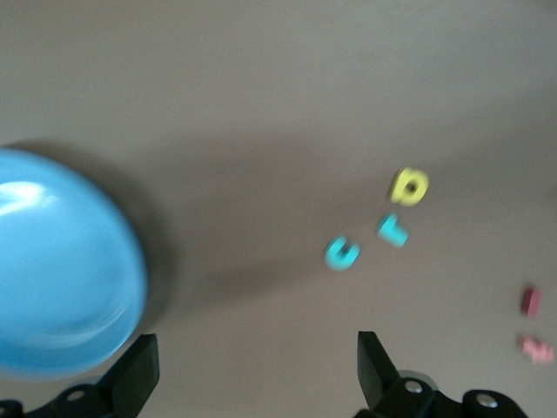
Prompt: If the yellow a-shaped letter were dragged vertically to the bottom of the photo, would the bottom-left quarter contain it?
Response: no

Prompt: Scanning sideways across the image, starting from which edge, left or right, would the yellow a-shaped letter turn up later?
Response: left

